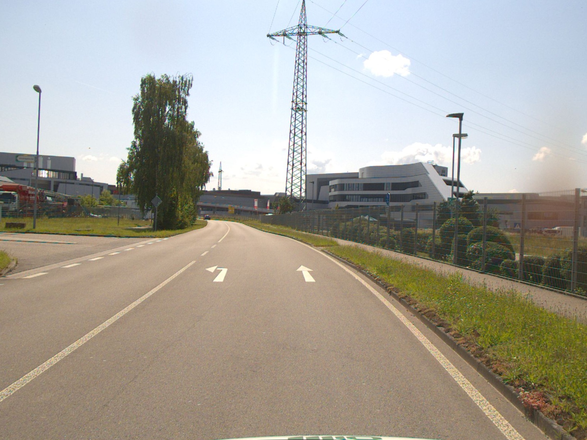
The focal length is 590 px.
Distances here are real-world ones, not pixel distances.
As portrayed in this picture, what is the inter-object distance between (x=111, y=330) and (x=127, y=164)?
5206 cm

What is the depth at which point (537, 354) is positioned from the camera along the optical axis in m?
5.98

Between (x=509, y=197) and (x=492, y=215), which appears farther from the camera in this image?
(x=492, y=215)

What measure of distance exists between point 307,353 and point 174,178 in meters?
53.4

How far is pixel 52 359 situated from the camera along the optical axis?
20.7ft

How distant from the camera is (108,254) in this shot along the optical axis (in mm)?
23734

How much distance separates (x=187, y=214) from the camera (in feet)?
235

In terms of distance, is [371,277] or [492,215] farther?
[492,215]

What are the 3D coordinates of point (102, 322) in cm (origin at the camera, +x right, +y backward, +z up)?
(-278, -867, -141)

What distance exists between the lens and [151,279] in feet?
47.8

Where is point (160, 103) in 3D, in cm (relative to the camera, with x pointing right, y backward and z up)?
(-1256, -5616, 1047)

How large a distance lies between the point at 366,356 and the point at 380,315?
2.97 meters

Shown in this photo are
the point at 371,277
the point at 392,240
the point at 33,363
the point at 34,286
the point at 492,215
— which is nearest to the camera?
the point at 33,363

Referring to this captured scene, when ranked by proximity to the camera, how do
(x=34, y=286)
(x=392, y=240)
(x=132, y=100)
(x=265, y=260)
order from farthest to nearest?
(x=132, y=100) > (x=392, y=240) > (x=265, y=260) > (x=34, y=286)

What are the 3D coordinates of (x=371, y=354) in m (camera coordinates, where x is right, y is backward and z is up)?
(0.89, -6.69, -1.45)

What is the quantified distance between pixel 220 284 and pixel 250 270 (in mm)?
3857

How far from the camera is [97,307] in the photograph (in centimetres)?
1002

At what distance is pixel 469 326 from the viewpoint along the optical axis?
284 inches

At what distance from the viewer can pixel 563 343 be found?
6.47 m

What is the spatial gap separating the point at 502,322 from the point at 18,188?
66263mm

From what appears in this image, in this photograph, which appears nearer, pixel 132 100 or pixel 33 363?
pixel 33 363

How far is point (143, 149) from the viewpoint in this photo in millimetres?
56730

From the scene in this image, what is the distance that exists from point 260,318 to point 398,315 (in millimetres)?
2191
